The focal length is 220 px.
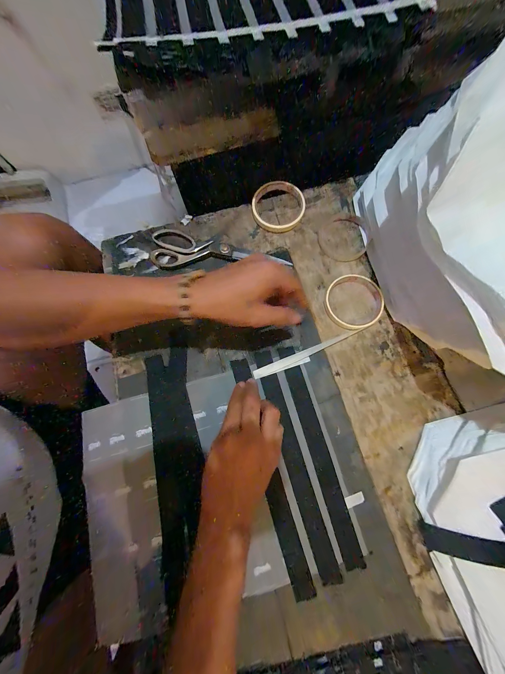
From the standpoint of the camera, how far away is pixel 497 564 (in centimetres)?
24.6

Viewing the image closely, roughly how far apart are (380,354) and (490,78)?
288mm

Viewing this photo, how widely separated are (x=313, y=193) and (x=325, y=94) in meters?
0.120

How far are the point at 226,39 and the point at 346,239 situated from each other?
280 mm

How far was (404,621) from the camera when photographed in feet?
0.837

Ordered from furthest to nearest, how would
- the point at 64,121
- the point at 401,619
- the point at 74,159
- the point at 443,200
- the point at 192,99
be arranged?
the point at 74,159 > the point at 64,121 > the point at 192,99 > the point at 401,619 > the point at 443,200

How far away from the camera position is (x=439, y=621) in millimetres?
253

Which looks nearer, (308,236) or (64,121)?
(308,236)

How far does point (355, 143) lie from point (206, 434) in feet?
1.728

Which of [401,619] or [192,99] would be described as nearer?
[401,619]

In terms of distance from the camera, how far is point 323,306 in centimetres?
35.3

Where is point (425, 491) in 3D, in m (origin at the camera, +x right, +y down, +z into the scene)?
(0.215, 0.191, 0.279)

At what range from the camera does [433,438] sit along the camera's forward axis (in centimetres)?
29.7

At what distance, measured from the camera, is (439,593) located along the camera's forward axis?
0.258 meters

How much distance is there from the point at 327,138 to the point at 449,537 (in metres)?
0.591

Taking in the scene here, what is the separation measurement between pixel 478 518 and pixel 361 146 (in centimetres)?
55.7

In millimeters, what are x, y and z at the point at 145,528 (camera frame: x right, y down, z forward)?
(-130, 234, 274)

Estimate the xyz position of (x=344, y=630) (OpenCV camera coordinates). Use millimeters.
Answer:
(104, 330, 253)

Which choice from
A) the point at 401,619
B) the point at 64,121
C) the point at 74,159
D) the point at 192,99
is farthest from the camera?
the point at 74,159

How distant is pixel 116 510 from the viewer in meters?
0.277

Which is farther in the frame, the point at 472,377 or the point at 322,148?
the point at 322,148

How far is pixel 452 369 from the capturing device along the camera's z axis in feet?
1.061

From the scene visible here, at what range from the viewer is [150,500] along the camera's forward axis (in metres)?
0.280
